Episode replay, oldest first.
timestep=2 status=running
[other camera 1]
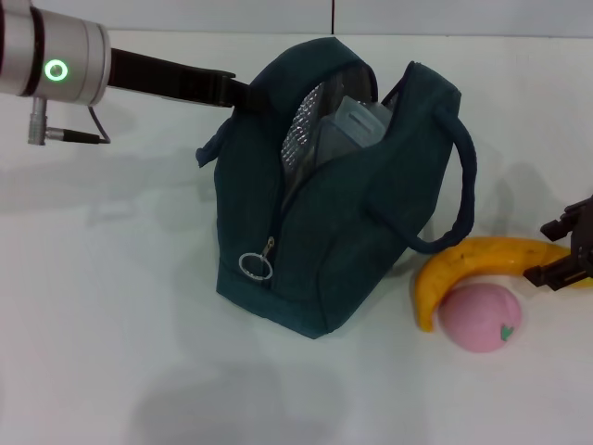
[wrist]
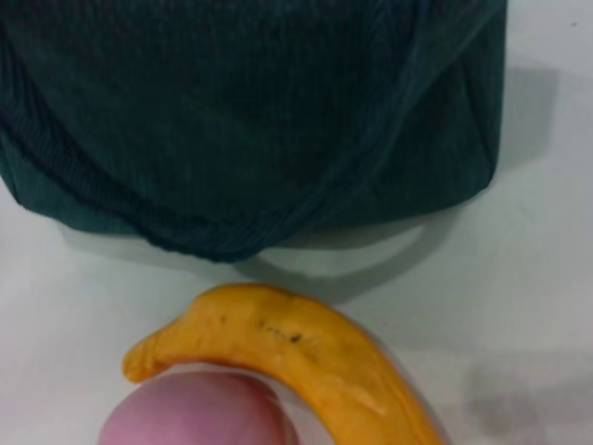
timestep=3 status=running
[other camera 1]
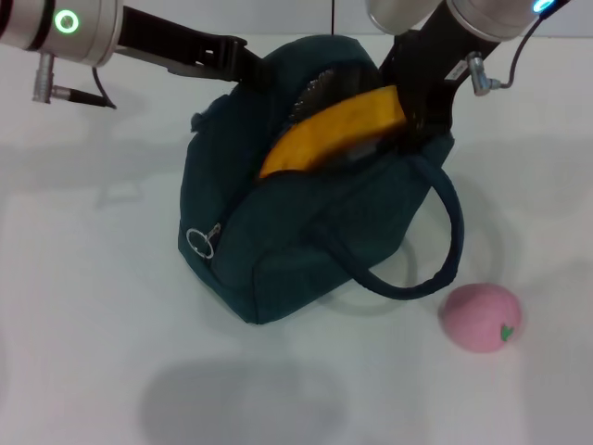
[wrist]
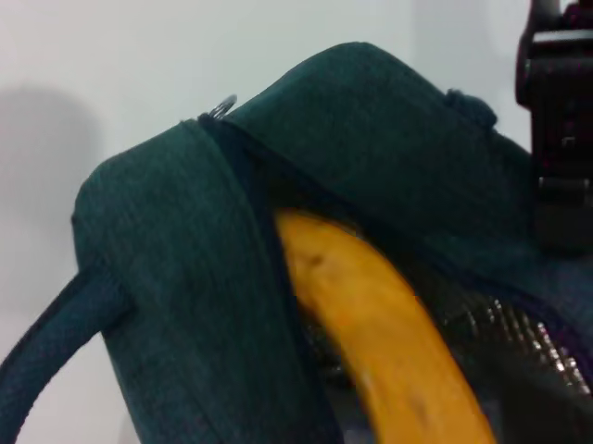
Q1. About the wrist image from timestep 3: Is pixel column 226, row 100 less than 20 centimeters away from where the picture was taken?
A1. no

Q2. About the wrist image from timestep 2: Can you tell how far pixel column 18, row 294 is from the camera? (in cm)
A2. 27.0 centimeters

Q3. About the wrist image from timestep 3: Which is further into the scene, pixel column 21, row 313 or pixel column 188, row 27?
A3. pixel column 188, row 27

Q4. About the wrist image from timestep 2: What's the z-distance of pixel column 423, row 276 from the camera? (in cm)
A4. 24.6 centimeters

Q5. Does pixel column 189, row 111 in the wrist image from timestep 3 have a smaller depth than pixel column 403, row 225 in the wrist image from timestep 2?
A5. no

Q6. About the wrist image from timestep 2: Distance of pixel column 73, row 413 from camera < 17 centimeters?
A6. no

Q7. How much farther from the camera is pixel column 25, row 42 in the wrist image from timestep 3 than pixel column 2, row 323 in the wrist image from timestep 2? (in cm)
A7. 9.3 centimeters

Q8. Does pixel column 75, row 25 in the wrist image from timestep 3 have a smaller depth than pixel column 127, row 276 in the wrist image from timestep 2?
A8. no

